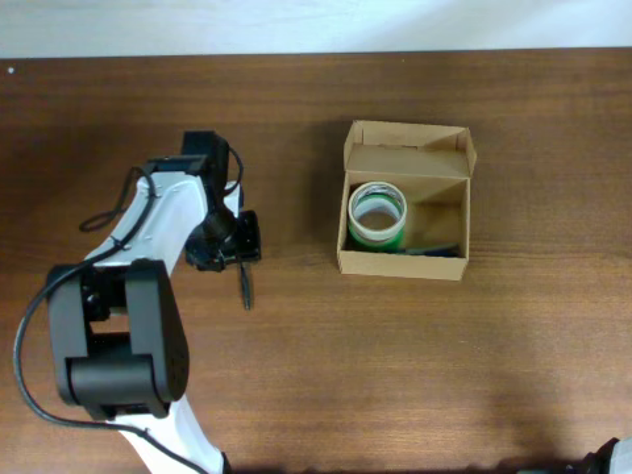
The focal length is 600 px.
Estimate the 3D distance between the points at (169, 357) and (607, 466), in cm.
50.4
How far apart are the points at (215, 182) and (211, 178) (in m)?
0.008
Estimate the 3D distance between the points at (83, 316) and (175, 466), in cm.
20.7
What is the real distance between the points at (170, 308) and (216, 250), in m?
0.309
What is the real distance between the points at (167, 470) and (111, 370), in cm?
17.0
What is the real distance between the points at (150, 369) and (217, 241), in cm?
31.5
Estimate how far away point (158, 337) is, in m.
0.486
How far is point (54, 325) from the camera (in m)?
0.483
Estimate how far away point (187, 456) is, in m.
0.602
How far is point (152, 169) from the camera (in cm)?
65.6
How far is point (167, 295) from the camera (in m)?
0.501
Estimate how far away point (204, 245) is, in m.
0.796
